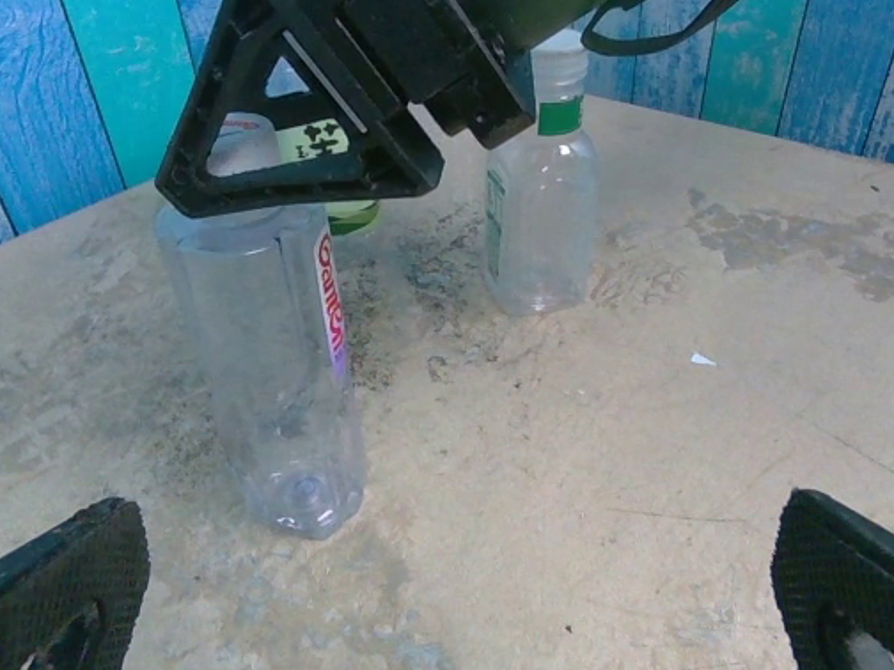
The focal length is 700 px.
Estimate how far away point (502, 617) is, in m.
0.274
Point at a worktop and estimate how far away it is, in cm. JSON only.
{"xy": [682, 452], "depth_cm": 34.0}
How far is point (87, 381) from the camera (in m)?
0.390
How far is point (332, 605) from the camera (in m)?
0.280
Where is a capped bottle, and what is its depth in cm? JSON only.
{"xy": [282, 380], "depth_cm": 25.1}
